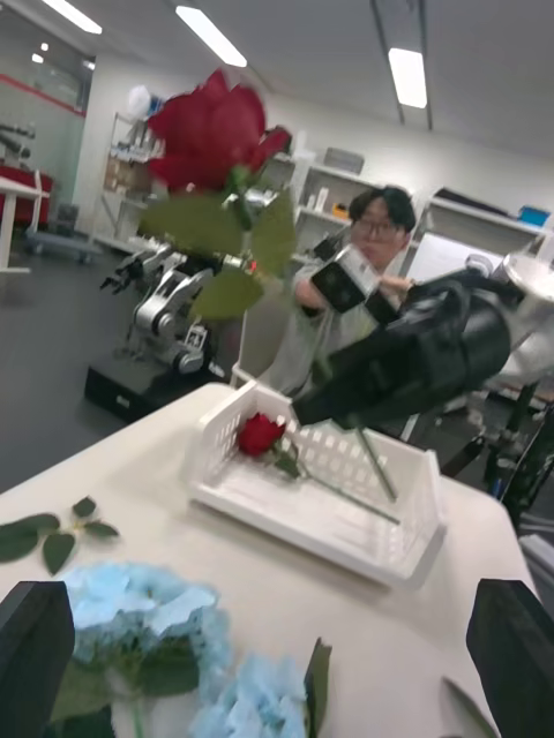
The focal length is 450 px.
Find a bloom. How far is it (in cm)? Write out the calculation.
Location: (259, 434)
Edges: (246, 421), (271, 445)
Size in pixels = √((271 − 246)² + (445 − 421)²) = 35 px
Real size ≈ 6.0 cm
Distance = focal length × real size / size in pixels = 450 × 6.0 / 35 = 77.1 cm
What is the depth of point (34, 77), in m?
5.711
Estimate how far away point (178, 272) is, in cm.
233.9
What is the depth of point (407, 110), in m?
5.261
